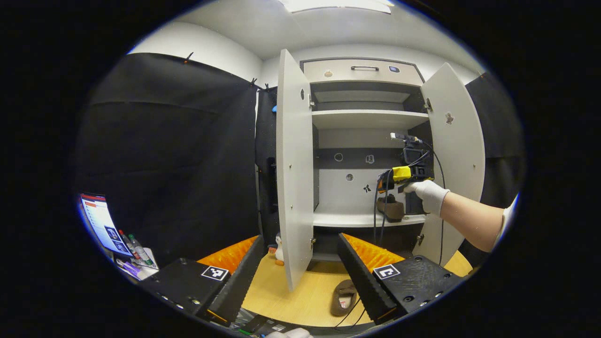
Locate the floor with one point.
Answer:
(291,291)

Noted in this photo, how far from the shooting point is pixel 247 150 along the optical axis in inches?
40.04

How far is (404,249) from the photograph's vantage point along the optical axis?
0.456 meters

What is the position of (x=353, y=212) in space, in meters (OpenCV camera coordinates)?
(0.231, 0.212, 0.606)

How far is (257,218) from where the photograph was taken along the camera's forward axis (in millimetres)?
1111

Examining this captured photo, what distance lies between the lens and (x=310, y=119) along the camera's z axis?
18.58 inches

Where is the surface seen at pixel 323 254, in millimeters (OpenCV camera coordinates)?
(96, 407, 544)

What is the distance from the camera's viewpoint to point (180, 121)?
55.9 cm

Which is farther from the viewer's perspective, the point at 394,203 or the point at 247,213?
the point at 247,213

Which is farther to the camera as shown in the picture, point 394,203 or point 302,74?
point 394,203

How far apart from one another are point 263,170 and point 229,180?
280mm

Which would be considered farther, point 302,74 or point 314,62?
point 314,62

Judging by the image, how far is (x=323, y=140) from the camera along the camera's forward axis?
0.766 meters

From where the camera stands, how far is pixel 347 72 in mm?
445

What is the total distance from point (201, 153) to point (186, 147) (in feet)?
0.340

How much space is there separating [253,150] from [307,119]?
741mm

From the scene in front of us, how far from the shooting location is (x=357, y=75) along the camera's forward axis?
43.7 centimetres

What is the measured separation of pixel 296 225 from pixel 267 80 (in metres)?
1.571
